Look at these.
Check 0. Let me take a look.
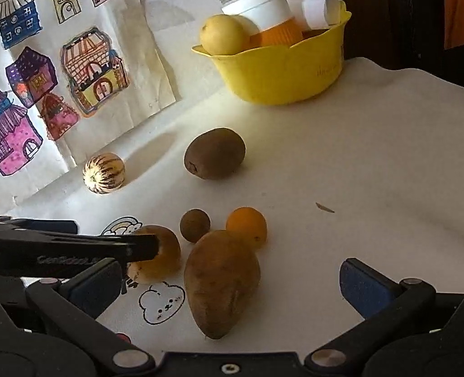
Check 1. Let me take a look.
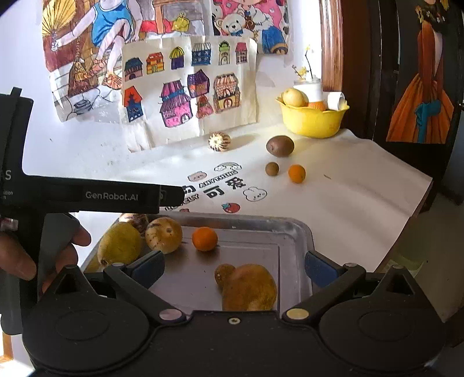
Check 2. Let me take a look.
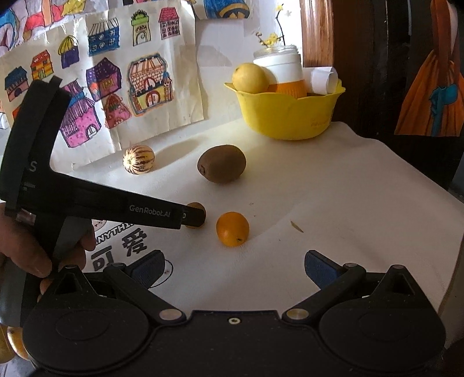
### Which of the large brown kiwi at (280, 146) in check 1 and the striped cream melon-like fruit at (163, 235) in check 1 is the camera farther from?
The large brown kiwi is deeper.

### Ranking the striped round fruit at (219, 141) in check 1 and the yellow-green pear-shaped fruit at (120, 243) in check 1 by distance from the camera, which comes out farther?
The striped round fruit is the more distant one.

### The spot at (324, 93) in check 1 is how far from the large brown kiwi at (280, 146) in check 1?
264 mm or so.

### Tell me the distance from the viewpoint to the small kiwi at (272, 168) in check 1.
Maybe 418 mm.

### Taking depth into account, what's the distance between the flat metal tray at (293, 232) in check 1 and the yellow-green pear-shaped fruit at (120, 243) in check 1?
That's roughly 234 mm.

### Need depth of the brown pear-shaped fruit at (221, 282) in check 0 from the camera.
Maybe 209 mm.

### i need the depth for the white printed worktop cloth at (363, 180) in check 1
Looks like 394 mm.

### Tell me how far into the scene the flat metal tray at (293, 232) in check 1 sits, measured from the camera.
About 300 mm.

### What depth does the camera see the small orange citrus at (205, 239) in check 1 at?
About 275 mm.

